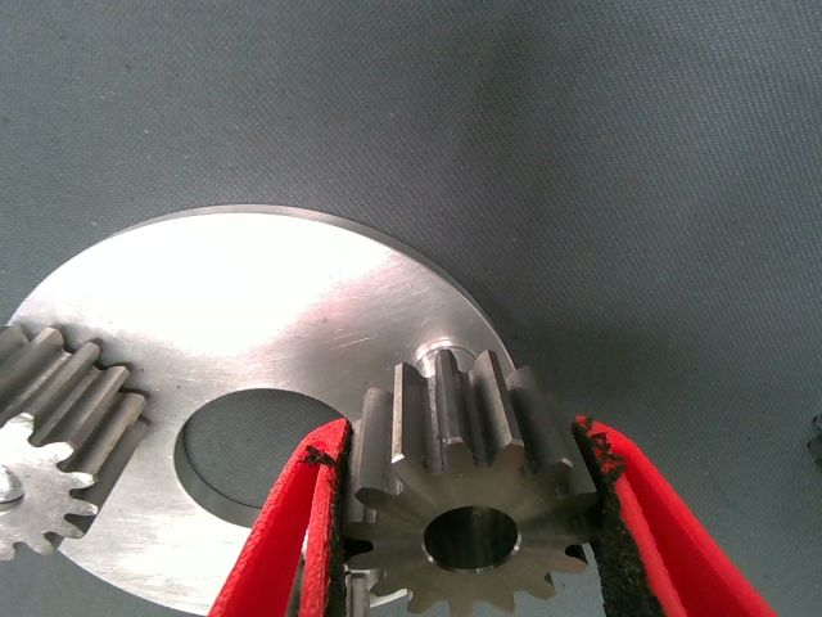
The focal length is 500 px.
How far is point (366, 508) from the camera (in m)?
0.075
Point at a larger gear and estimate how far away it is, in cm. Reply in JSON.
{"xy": [475, 494], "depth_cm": 7.4}
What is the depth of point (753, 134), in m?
0.107
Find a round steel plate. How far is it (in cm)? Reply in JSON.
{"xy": [233, 298], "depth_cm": 10.8}
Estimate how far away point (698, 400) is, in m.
0.141
